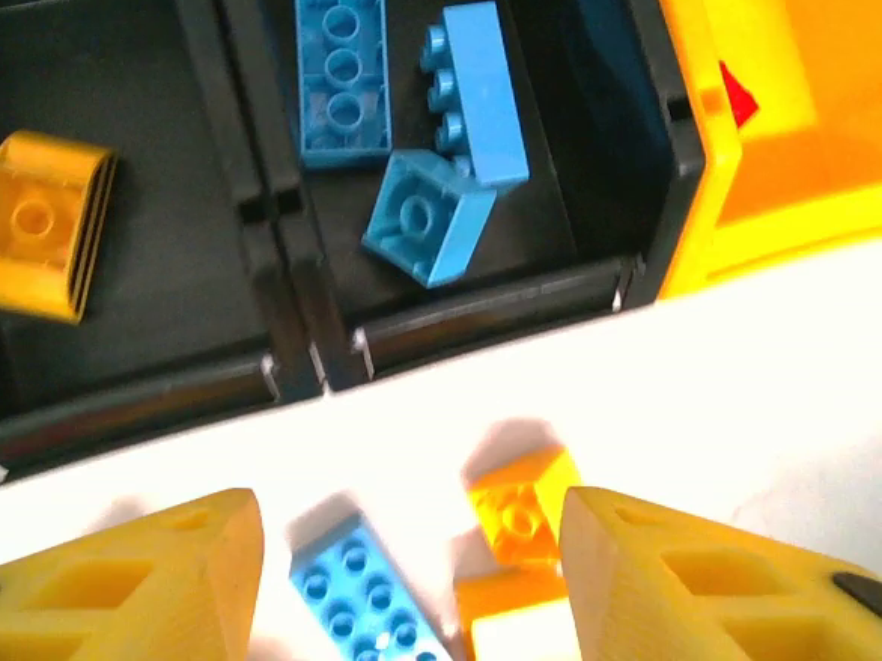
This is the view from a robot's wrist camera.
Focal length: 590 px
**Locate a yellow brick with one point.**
(39, 226)

